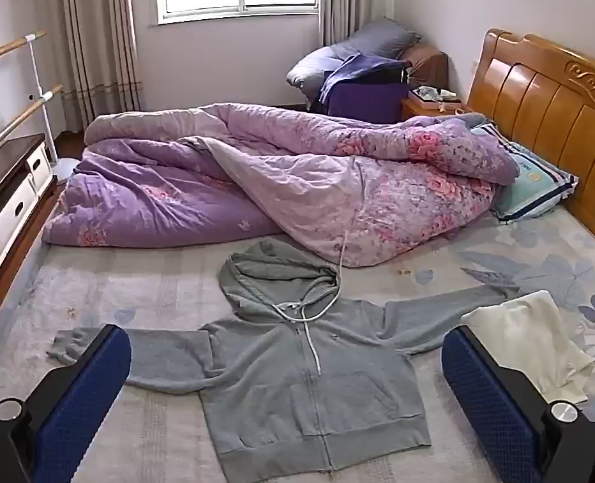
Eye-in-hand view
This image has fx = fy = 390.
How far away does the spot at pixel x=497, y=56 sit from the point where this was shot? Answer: Approx. 173 centimeters.
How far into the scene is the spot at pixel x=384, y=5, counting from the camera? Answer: Approx. 303 centimeters.
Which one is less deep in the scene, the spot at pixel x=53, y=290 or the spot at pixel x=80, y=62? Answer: The spot at pixel x=53, y=290.
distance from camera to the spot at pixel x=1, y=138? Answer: Approx. 170 centimeters.
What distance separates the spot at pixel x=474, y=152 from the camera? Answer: Approx. 118 centimeters.
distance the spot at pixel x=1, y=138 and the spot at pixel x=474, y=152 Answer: Approx. 235 centimeters.
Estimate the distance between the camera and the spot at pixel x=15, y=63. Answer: Approx. 216 centimeters.
